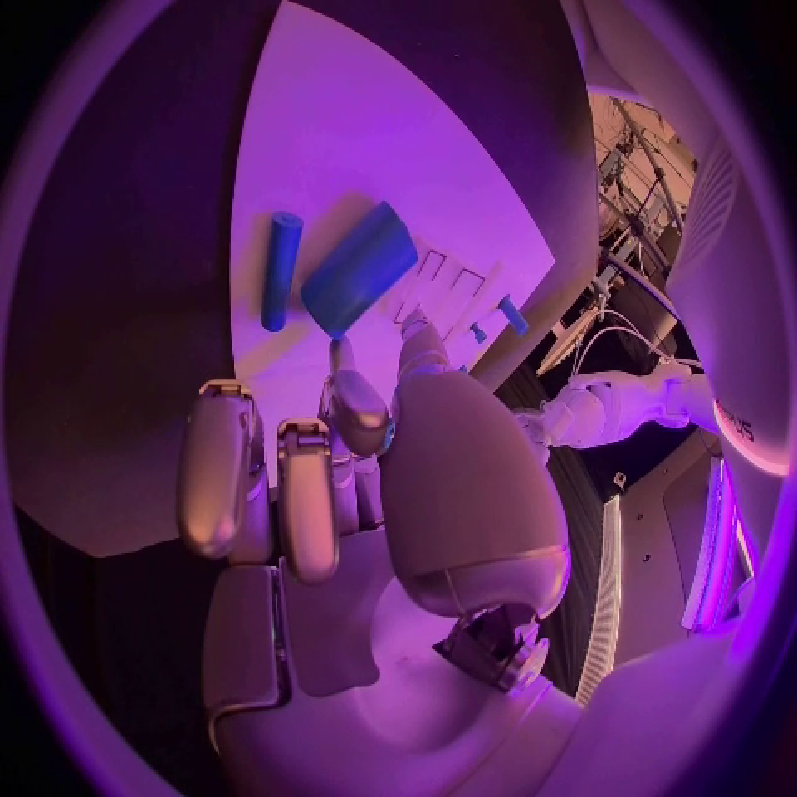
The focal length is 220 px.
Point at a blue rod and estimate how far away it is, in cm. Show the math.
Position in the image: (279, 271)
Edge pixels: (267, 331), (289, 214)
Apparent span = sqrt((289 - 267)^2 + (331 - 214)^2) = 119 px
Real span ≈ 5.3 cm
Depth = focal length * real span / apparent span = 220 * 5.3 / 119 = 9.8 cm
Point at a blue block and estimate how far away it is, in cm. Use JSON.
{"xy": [357, 268], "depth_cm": 10.1}
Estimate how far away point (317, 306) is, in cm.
10.9
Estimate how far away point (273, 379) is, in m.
0.154
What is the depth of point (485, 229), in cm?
15.7
